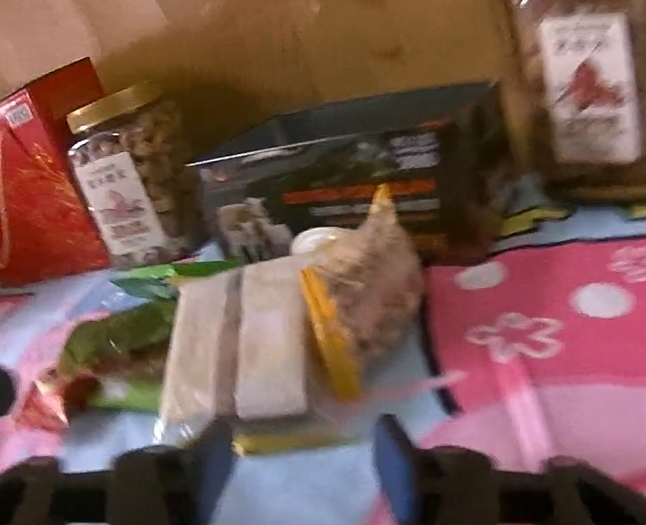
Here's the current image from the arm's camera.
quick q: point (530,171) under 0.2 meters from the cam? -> Nope.
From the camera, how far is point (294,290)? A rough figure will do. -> 23 centimeters.
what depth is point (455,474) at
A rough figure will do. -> 9 centimeters.
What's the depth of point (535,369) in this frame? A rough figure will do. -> 20 centimeters.
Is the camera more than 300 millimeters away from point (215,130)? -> Yep.
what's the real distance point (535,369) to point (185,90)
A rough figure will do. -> 44 centimeters.
